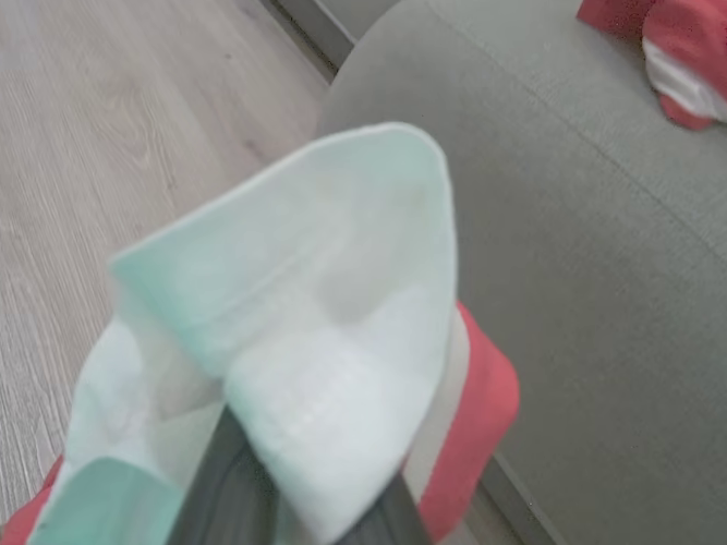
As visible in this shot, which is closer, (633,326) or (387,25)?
(633,326)

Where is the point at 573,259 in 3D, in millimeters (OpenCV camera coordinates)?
(137, -8, 364)

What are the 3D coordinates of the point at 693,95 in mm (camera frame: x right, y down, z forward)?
(215, -116, 363)

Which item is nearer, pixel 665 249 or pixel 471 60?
pixel 665 249

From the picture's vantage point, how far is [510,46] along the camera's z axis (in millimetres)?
412

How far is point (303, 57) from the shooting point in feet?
3.229

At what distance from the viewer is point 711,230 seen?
33.3cm

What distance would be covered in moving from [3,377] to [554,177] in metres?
0.484

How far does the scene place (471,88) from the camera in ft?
1.342

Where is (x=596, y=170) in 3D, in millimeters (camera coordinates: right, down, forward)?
(150, -66, 359)

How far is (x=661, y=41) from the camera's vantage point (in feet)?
1.226

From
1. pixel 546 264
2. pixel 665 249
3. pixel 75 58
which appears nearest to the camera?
pixel 665 249

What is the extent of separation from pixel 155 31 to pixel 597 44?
746 millimetres

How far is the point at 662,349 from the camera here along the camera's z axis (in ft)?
1.102

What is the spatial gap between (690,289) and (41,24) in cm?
92.7

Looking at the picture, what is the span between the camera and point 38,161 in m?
0.614

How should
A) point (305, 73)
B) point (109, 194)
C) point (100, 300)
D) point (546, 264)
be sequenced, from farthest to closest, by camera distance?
point (305, 73), point (109, 194), point (100, 300), point (546, 264)

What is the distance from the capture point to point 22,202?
571mm

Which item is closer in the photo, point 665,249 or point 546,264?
point 665,249

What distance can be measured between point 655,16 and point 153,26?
0.798 meters

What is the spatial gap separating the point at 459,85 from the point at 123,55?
63.4cm

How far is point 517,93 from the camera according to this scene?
39.3 cm

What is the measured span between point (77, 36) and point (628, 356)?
0.876 metres
